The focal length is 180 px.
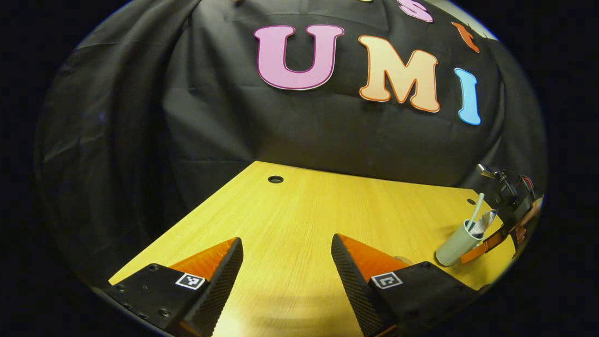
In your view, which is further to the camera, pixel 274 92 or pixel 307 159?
pixel 307 159

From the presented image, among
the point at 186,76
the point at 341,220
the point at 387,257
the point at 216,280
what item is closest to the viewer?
the point at 216,280

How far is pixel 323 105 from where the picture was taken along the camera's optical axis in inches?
21.97

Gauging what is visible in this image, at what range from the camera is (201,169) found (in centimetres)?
63.8

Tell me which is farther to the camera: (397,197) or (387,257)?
(397,197)

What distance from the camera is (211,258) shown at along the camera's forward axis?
0.317 feet

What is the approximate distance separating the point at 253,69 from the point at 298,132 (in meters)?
0.315

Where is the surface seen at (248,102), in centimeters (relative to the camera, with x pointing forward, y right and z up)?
(56.4, -17.9, 27.1)

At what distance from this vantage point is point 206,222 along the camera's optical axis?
13.30 inches

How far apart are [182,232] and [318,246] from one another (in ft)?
0.956

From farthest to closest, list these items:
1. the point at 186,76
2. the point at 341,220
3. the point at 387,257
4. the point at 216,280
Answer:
1. the point at 186,76
2. the point at 341,220
3. the point at 387,257
4. the point at 216,280

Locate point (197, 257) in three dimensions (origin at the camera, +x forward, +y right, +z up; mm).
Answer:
(94, -72, -74)

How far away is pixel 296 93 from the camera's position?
0.548 m

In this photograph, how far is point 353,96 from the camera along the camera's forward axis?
0.531 metres

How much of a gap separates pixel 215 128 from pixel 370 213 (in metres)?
0.616

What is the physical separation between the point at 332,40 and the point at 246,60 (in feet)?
1.046

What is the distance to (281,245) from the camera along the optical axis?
31.7 cm

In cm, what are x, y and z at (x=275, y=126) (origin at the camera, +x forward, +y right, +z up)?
(60.5, -8.5, 17.1)

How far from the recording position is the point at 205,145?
0.601 metres

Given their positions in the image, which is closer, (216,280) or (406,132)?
(216,280)

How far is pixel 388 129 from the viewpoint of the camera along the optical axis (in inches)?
22.15

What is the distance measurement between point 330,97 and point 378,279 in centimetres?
58.8

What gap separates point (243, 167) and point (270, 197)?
0.242 metres
